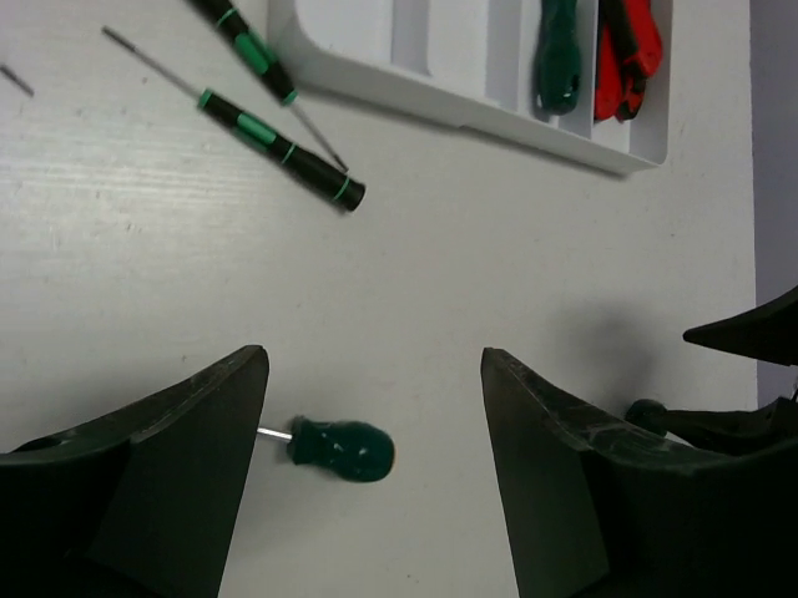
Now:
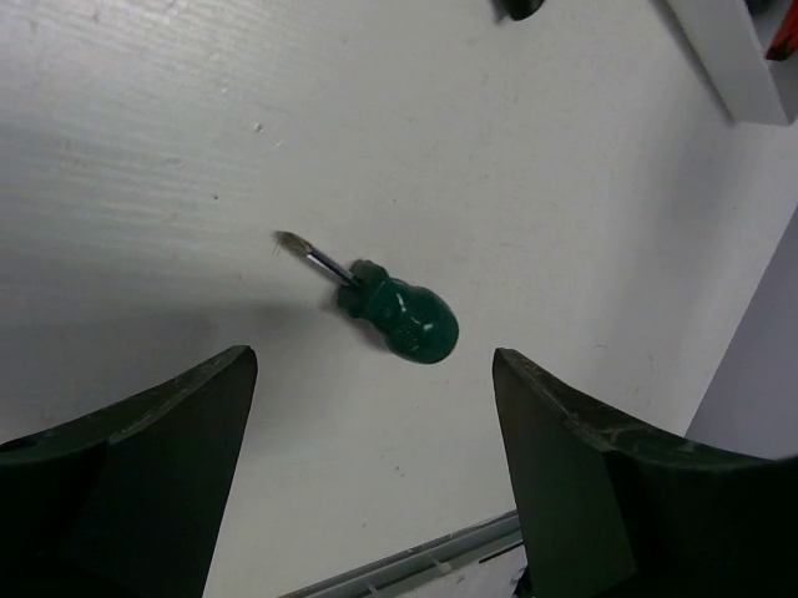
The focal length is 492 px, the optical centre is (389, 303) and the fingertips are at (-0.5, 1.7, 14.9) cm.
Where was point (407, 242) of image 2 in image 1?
[331, 388]
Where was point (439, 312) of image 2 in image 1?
[369, 436]
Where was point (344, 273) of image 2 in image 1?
[285, 433]
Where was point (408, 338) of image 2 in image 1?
[349, 465]
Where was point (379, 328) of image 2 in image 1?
[321, 464]
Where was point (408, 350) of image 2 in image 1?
[354, 475]
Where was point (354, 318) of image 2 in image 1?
[298, 463]
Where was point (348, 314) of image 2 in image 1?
[293, 462]
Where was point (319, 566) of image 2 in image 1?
out of view
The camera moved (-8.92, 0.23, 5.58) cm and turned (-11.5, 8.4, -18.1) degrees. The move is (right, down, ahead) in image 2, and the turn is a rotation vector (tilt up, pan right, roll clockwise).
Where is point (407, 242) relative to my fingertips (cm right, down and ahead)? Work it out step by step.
Same point in image 1: (331, 388)
Lens distortion: small
Corrected for the turn = (331, 388) rotated by (11.5, -8.4, 18.1) degrees = (249, 257)
Disparity in x = 249 − 407 = -158 px
Pixels from centre = 249 − 389 = -140 px
Depth = (focal length × move right − pixels from centre × move ahead) ÷ disparity = (492 × (-8.92) − (-140) × 5.58) ÷ (-158) = (-4388.64 − (-781.2)) ÷ (-158) = -3607.44 ÷ (-158) = 22.8 cm
Right of the camera = (x − centre x) × depth ÷ focal length = (407 − 389) × 22.8 ÷ 492 = 0.8 cm
Down from the camera = (y − centre y) × depth ÷ focal length = (242 − 303) × 22.8 ÷ 492 = -2.8 cm
From the fingertips = (right, down, depth) − fingertips = (0.8, -2.8, 22.8) − (-0.5, 1.7, 14.9) = (1.3, -4.5, 7.9) cm
Between the fingers? no
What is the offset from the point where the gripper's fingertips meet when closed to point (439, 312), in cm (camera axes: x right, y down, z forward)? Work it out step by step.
Same point in image 1: (369, 436)
Lens distortion: small
Corrected for the turn = (369, 436) rotated by (11.5, -8.4, 18.1) degrees = (274, 314)
Disparity in x = 274 − 439 = -165 px
Pixels from centre = 274 − 389 = -115 px
Depth = (focal length × move right − pixels from centre × move ahead) ÷ disparity = (492 × (-8.92) − (-115) × 5.58) ÷ (-165) = (-4388.64 − (-641.7)) ÷ (-165) = -3746.94 ÷ (-165) = 22.7 cm
Right of the camera = (x − centre x) × depth ÷ focal length = (439 − 389) × 22.7 ÷ 492 = 2.3 cm
Down from the camera = (y − centre y) × depth ÷ focal length = (312 − 303) × 22.7 ÷ 492 = 0.4 cm
From the fingertips = (right, down, depth) − fingertips = (2.3, 0.4, 22.7) − (-0.5, 1.7, 14.9) = (2.8, -1.3, 7.8) cm
Between the fingers? no
